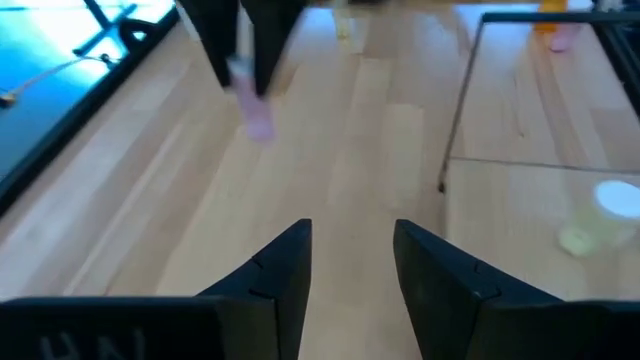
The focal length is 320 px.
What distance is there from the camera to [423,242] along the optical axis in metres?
0.087

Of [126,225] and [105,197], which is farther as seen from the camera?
[105,197]

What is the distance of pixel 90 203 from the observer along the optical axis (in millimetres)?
383

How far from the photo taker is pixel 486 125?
15.16 inches

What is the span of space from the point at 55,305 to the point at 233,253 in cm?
29.9

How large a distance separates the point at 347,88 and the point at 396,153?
0.139 m

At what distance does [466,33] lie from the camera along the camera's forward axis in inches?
20.01

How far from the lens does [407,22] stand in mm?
549

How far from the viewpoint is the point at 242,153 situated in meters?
0.405

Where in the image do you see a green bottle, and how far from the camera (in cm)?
[597, 217], 19.8 cm

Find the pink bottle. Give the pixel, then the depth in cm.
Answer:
[258,122], 25.8 cm

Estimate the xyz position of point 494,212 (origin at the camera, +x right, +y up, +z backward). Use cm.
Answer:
(14.1, -2.4, -26.4)

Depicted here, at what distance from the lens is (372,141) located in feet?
1.283

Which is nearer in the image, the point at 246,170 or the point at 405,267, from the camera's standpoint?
the point at 405,267

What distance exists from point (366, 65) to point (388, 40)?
0.076 meters

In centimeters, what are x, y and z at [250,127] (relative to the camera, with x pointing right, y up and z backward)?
(-6.0, 4.6, -26.6)

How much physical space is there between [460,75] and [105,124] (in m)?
0.516

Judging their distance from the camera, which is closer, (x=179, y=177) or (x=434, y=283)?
(x=434, y=283)

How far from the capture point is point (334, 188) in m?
0.356
